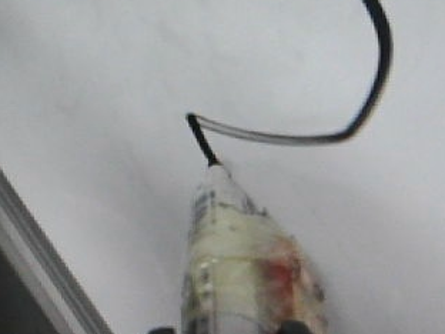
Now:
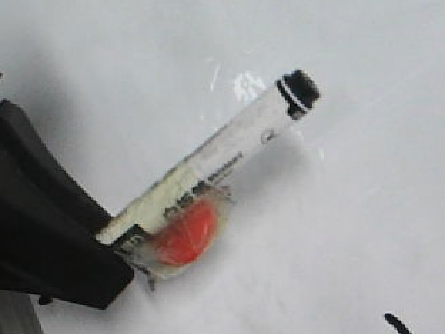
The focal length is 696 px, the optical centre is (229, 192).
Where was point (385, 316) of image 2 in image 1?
out of view
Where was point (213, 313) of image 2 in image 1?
[126, 32]
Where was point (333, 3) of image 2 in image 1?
out of view
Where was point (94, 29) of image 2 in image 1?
out of view
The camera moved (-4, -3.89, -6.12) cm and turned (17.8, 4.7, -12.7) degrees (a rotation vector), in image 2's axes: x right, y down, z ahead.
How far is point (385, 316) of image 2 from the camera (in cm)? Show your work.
In image 1: out of view, so can't triangulate
Estimated depth ≈ 25.3 cm
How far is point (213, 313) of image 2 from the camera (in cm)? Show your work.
In image 1: (126, 32)
Lens distortion: small
Without the rotation = (126, 32) rotated by (-17.8, -4.7, 12.7) degrees = (84, 224)
Shift in x = 84 - 213 = -129 px
Pixels from centre = 84 - 229 = -145 px
Depth = (focal length · move right - pixels from centre · move ahead) / shift = (696 · (-4) - (-145) · (-6.12)) / (-129) = (-2784 - 887.4) / (-129) = -3671.4 / (-129) = 28.5 cm
